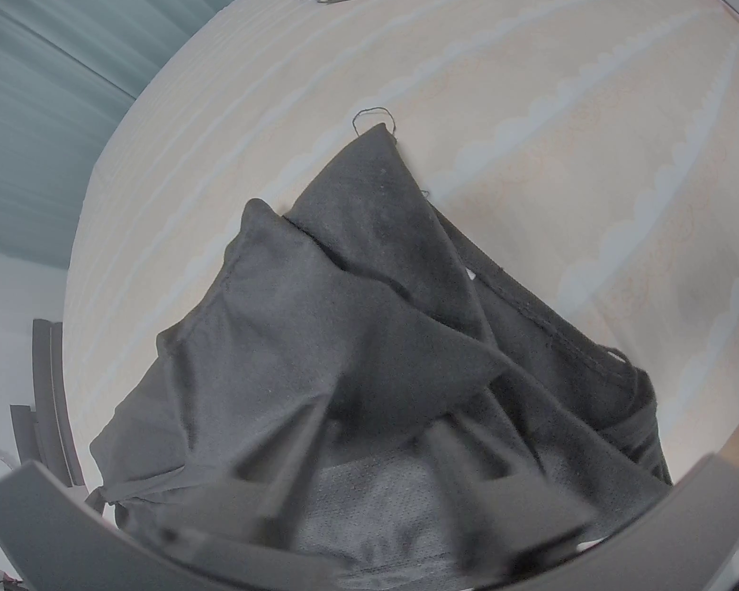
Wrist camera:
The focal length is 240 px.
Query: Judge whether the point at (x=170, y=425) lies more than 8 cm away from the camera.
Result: Yes
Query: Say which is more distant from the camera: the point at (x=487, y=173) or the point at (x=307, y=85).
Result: My answer is the point at (x=307, y=85).
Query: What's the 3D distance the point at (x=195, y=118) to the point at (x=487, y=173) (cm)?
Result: About 35.4 cm, straight-line.
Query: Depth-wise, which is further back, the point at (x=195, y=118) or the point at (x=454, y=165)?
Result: the point at (x=195, y=118)
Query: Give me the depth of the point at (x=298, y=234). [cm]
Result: About 15.6 cm from the camera.
